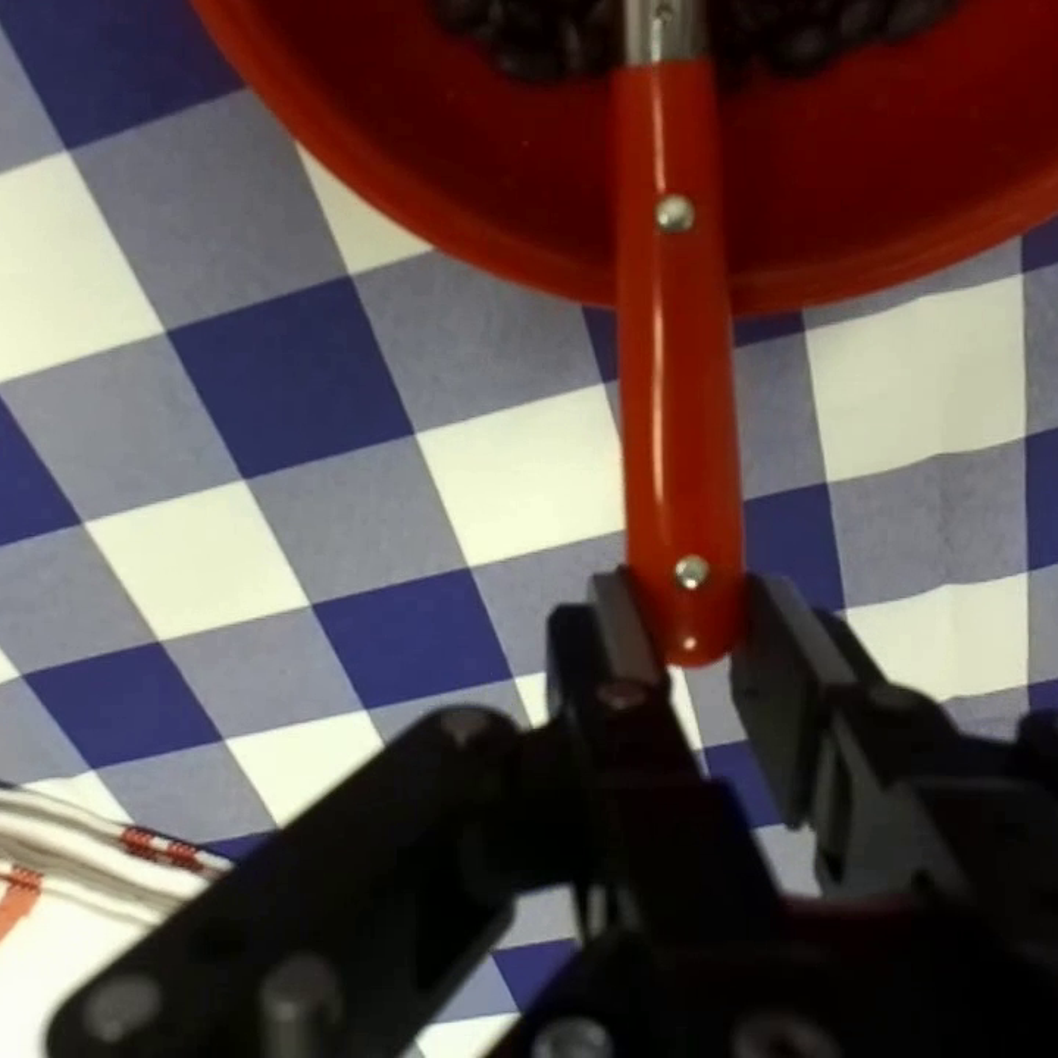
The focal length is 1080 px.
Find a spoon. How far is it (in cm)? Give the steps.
Position in the image: (678, 331)
Opposite edges: (617, 335), (730, 330)
Apparent span = √((730 − 617)² + (335 − 330)²) = 113 px
True span ≈ 1.7 cm
Depth = focal length × true span / apparent span = 1080 × 1.7 / 113 = 16.2 cm
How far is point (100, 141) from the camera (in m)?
0.21
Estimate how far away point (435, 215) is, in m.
0.16
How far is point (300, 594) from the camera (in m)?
0.27
